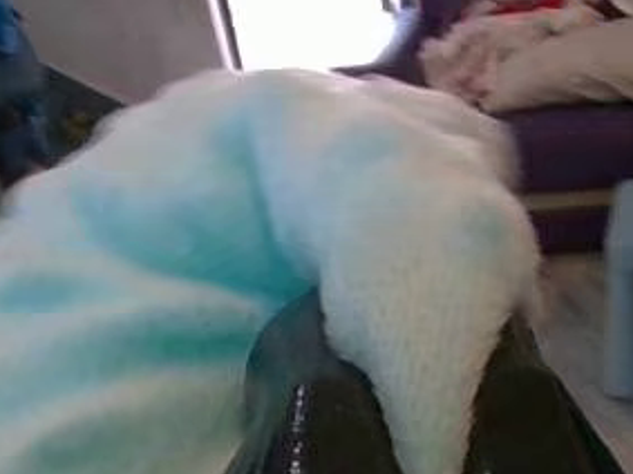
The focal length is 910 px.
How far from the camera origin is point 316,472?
6.1 centimetres

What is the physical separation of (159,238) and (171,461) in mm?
32

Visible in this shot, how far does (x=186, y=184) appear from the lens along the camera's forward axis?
12.1 cm

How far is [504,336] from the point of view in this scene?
7.6 centimetres

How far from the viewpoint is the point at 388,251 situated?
8.0 centimetres

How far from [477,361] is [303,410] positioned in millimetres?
15

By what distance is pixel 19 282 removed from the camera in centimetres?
12.0

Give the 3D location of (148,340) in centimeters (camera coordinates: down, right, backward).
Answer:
(1.2, -2.0, -10.8)

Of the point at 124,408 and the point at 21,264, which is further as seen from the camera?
the point at 21,264

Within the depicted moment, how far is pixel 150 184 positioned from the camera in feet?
0.407

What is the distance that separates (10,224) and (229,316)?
4.4 centimetres

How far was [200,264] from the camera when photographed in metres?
0.115

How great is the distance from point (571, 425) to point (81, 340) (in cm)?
6.1

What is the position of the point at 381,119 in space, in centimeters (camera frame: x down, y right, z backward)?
(-1.4, 0.8, -11.0)

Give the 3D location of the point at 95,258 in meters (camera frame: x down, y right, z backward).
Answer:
(0.003, -0.029, -0.121)

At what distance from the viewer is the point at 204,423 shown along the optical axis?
0.339 feet

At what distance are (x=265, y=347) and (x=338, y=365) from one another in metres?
0.018

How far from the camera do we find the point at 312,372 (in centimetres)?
7.1

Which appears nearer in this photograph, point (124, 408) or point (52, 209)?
point (124, 408)

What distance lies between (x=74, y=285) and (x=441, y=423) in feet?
0.209
